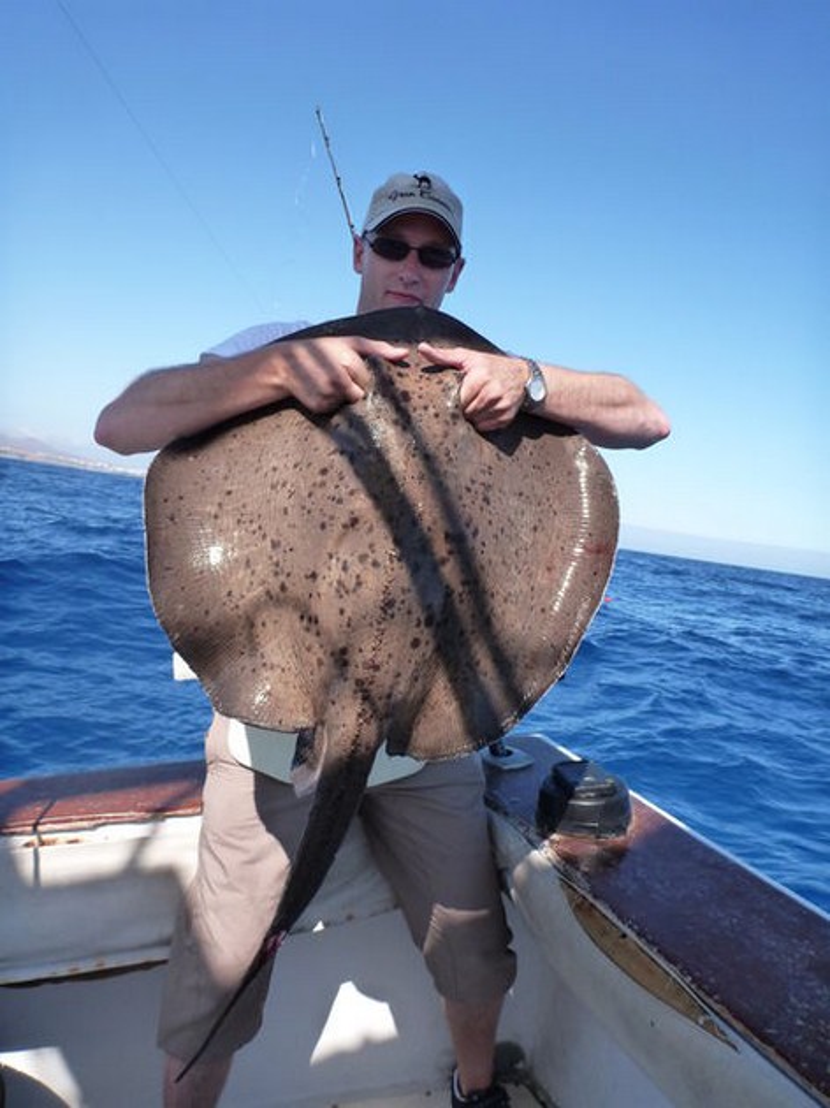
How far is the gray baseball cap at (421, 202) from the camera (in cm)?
157.0
